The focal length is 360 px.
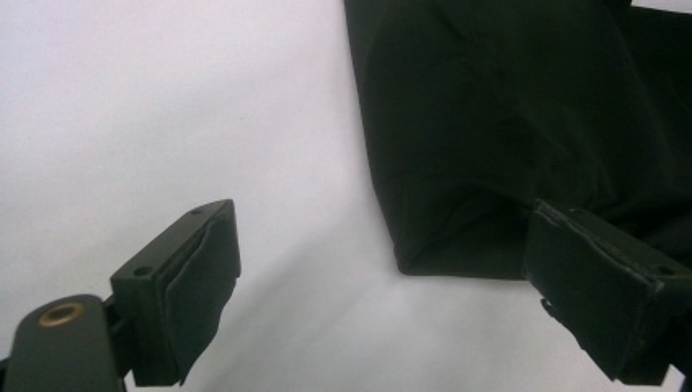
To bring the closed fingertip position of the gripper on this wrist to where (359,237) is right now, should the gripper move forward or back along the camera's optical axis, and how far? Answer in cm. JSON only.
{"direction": "forward", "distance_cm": 3.5}

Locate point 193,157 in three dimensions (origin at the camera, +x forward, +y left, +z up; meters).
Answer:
(0.151, 0.065, 0.017)

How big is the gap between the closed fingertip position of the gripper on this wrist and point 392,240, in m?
0.039

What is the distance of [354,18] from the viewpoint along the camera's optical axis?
0.664 ft

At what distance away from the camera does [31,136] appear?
5.59 inches

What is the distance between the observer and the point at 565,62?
0.675 ft

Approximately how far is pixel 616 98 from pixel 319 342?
20.7 cm

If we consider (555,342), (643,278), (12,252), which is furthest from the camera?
(555,342)

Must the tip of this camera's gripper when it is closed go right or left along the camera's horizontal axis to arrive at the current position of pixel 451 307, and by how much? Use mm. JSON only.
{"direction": "right", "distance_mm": 32}

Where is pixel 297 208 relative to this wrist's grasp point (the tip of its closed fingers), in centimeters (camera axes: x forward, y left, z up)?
(3.6, 3.0, 0.2)

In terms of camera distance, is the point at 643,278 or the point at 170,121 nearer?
the point at 643,278

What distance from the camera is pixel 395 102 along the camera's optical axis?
17.4 centimetres

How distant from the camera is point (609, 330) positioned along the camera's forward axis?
2.72 inches

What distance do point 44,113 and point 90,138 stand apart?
0.074 ft

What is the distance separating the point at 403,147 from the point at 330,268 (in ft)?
0.213

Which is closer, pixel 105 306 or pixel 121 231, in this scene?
pixel 105 306

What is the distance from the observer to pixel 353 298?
0.448 ft

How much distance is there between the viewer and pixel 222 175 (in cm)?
15.0

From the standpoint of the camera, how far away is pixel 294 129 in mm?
166

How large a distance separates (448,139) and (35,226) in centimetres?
16.9

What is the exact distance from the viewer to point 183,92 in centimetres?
16.5

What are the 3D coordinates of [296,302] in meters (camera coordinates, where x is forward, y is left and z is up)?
(0.132, 0.019, -0.040)

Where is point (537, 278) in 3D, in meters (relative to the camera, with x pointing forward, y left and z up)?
(0.089, -0.049, -0.021)

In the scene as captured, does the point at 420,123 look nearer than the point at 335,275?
No

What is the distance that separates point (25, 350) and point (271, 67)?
0.156m

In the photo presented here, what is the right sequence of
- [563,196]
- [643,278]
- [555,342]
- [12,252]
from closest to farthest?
[643,278] < [12,252] < [555,342] < [563,196]

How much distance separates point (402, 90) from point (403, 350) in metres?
0.120
